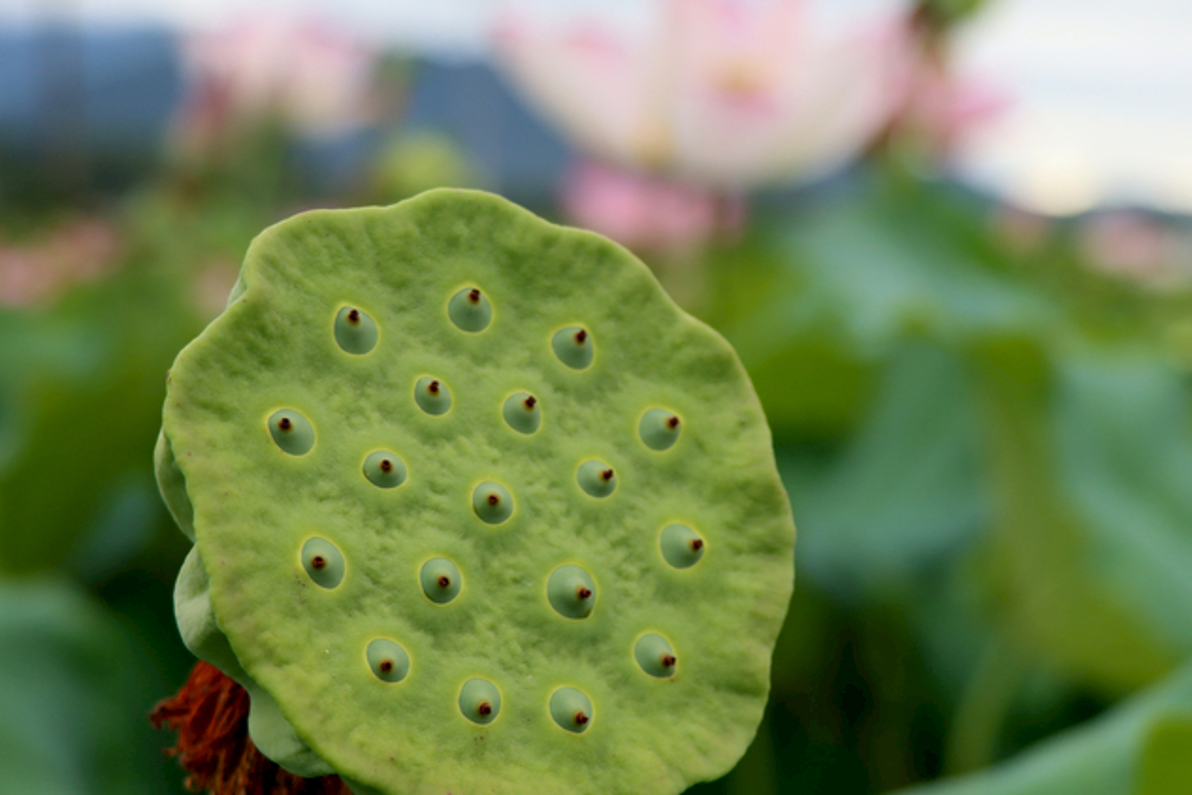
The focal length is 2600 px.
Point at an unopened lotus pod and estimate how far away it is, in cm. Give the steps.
Pixel: (475, 520)
Edge pixels: (249, 253), (701, 775)
Size in pixels = sqrt((701 - 249)**2 + (775 - 253)**2) = 690 px
Physical size ~ 9.2 cm
Depth = focal length * physical size / size in pixels = 2600 * 9.2 / 690 = 34.7 cm
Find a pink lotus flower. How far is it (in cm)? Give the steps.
Pixel: (714, 85)
Edge pixels: (507, 70), (901, 89)
Size in pixels = sqrt((901 - 507)**2 + (89 - 70)**2) = 394 px
Physical size ~ 19.6 cm
Depth = focal length * physical size / size in pixels = 2600 * 19.6 / 394 = 129.3 cm
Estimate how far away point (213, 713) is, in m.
0.39
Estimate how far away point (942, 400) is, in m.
1.53
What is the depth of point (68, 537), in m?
1.56
